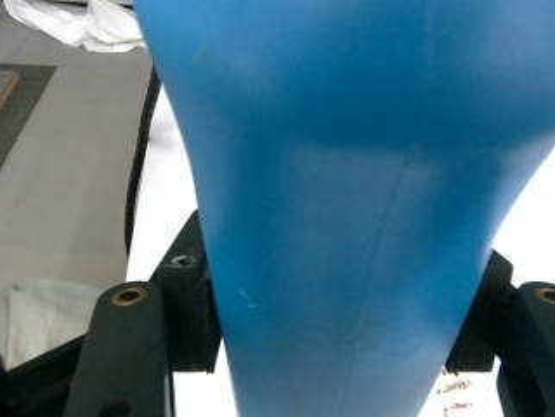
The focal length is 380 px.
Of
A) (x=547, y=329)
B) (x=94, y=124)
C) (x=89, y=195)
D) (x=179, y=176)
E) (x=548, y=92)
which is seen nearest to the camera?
(x=548, y=92)

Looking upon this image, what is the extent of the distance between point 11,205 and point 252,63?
1338 millimetres

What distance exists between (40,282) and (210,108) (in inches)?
19.34

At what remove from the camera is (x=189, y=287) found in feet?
0.24

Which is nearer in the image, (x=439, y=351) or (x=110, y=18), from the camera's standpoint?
(x=439, y=351)

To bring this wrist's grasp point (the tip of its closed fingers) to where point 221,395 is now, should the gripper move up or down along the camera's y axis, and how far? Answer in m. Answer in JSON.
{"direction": "down", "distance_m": 0.118}

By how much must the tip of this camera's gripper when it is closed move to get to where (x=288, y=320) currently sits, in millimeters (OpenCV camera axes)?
(-8, 13, -48)

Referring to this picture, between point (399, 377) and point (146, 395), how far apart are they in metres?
0.05

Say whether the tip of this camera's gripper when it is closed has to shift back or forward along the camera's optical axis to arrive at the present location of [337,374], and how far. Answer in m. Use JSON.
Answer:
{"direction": "back", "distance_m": 0.040}

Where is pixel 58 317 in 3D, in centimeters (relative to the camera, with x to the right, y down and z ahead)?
(-23.0, 11.4, 39.6)

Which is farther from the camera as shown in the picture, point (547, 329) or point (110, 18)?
point (110, 18)

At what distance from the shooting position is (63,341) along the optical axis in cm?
38.5

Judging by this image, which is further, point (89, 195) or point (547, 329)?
point (89, 195)

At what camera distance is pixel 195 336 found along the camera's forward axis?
0.250 ft

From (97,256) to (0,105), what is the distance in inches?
30.86

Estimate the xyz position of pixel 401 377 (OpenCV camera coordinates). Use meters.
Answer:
(0.025, 0.034, 0.076)

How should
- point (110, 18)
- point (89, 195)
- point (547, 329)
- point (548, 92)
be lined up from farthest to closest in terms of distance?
point (110, 18) > point (89, 195) > point (547, 329) > point (548, 92)

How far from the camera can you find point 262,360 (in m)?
0.07

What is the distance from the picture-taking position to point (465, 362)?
0.08 m

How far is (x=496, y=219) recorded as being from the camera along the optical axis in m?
0.05

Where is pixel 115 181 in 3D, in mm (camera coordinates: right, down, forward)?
(-515, -85, 1201)

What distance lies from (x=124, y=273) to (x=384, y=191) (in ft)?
3.51

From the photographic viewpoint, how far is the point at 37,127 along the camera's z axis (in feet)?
4.36

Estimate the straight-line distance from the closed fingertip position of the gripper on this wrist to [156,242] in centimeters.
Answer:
23.8

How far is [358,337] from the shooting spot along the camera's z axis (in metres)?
0.07

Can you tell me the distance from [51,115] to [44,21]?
0.58 m

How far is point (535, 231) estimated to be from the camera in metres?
0.35
